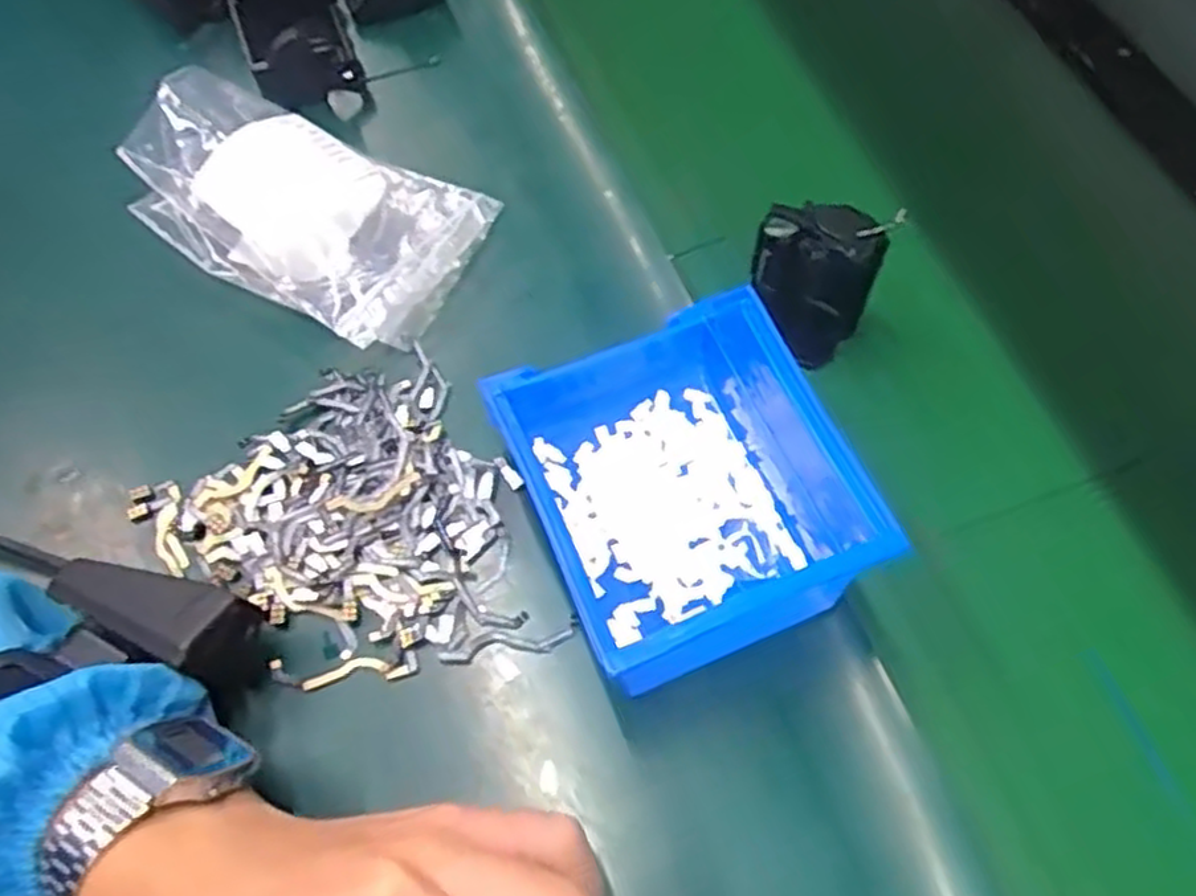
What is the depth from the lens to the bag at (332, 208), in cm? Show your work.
Edge pixels: (124, 137), (454, 286)
True span parallel to the image plane: about 16.7 cm
Apparent span = sqrt((454 - 124)^2 + (286 - 137)^2) = 362 px
Focal length: about 910 px
Distance = focal length * true span / apparent span = 910 * 16.7 / 362 = 42.0 cm
